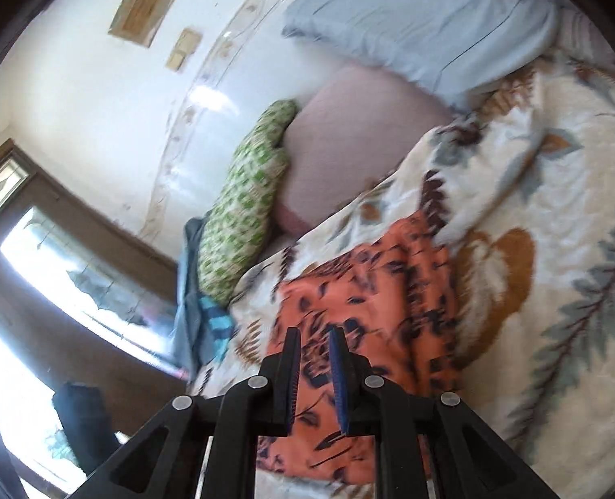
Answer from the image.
(1) Between the point at (140, 321) and the point at (116, 133), which is further from where the shot was taken? Reply in plain English.
Solution: The point at (140, 321), it's more distant.
(2) Tell me if the point at (435, 173) is farther away than the point at (104, 240).
Solution: no
(3) Distance of the point at (159, 304) from the lens, in cm? Reply in plain English.
Solution: It's roughly 115.2 cm from the lens.
(4) Please give distance of the point at (104, 240) from the point at (146, 372). Answer in cm. Reply in plain English.
Solution: It's about 77.8 cm.
(5) How far apart are the point at (435, 173) and the point at (159, 304) in real space, point to point, in cm? Reply in plain English.
Solution: It's about 136.3 cm.
(6) Are the camera and the point at (209, 208) separated by more than 190 cm?
Solution: no
